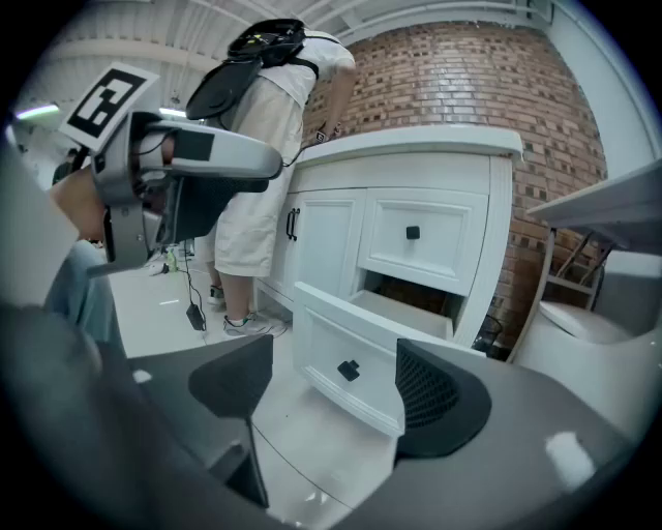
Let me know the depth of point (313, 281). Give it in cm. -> About 55 cm
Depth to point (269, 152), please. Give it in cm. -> About 8 cm
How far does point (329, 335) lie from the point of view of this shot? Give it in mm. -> About 233 mm
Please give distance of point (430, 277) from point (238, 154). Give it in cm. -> About 38 cm
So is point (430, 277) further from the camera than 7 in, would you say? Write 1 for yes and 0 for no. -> 1
